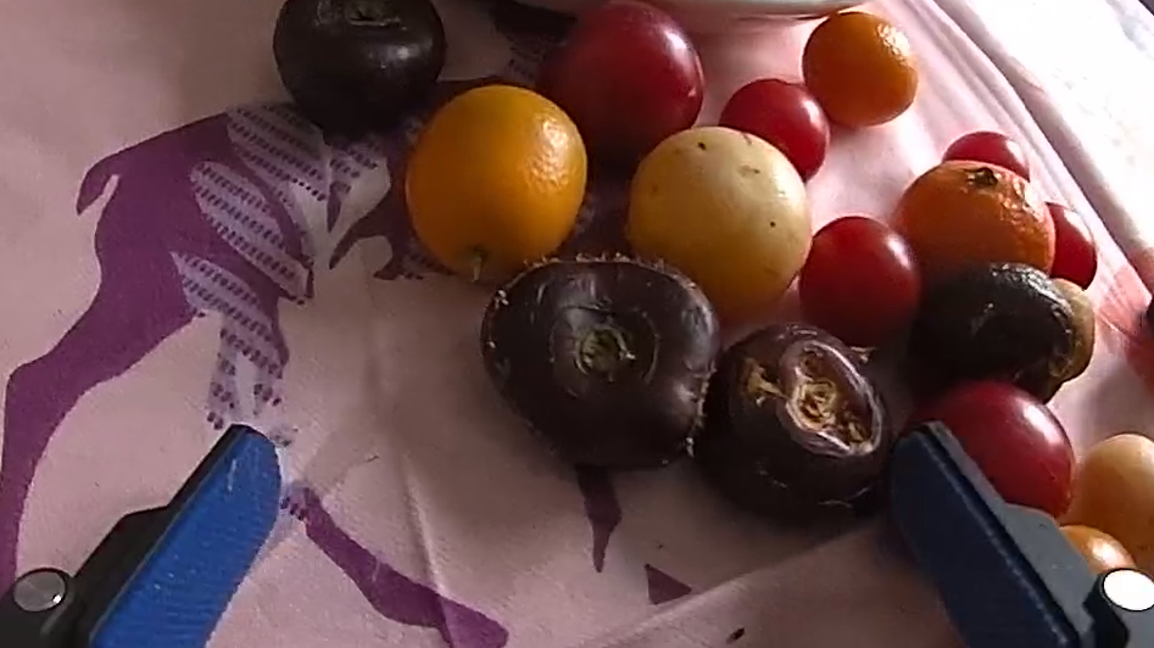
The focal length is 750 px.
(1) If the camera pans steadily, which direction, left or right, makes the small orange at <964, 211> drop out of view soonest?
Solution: left
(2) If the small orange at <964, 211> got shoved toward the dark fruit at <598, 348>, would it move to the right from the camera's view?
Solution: no
